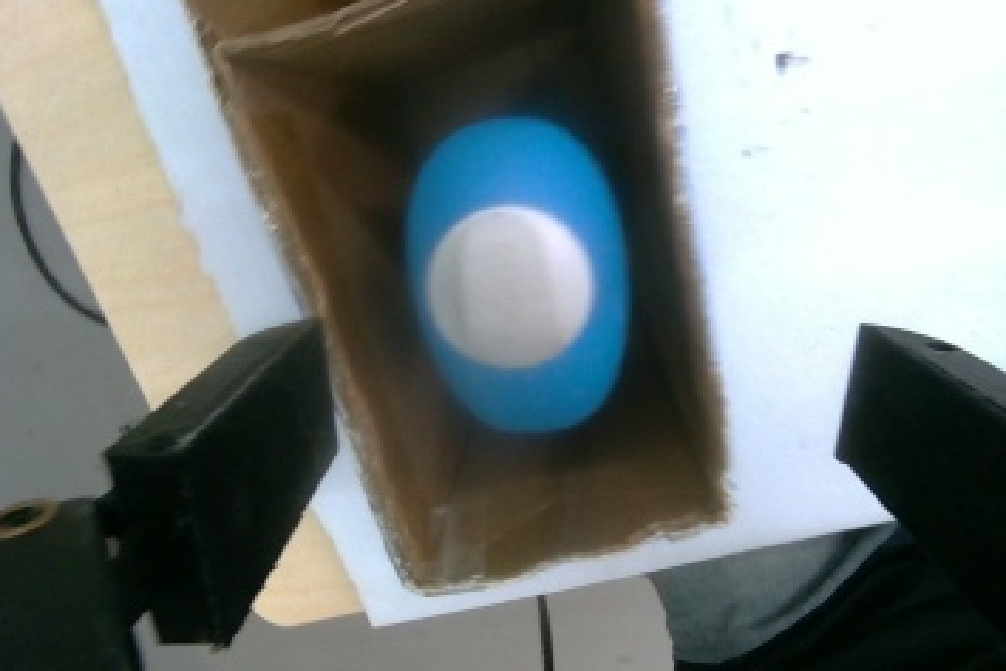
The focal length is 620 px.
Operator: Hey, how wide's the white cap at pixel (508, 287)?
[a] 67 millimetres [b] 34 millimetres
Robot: b
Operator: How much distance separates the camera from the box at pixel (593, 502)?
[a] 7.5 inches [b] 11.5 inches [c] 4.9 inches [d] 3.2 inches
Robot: a
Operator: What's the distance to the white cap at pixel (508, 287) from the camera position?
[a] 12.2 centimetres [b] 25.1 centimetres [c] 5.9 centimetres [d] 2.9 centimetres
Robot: a
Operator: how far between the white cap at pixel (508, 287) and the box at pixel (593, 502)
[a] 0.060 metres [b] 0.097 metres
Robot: b
